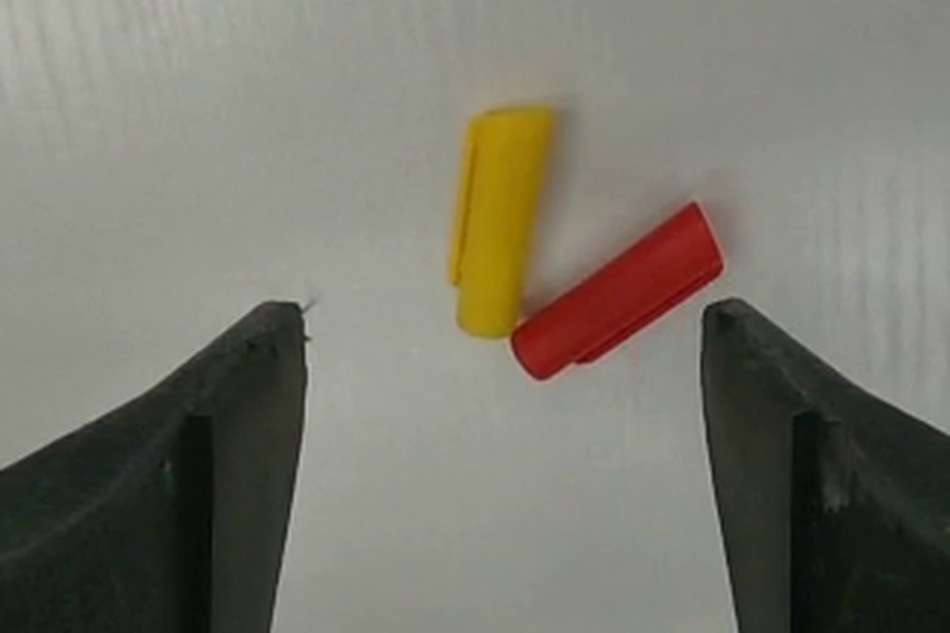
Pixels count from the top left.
How big is the red cap at pixel 675,259 along its longest side? Answer in m.
Answer: 0.040
How big is the yellow cap at pixel 506,143 along its longest side? Answer in m.
Answer: 0.041
Quick one: is the red cap at pixel 675,259 under 0.03 m wide? Write 1 for yes and 0 for no.
Answer: 1
How wide is the yellow cap at pixel 506,143 where the fingers would close on it? Answer in m.
Answer: 0.014
What is the depth value of the red cap at pixel 675,259? Answer in m.
Answer: 0.196
What depth would a depth sensor at the camera report for the yellow cap at pixel 506,143? Answer in m.
Answer: 0.192
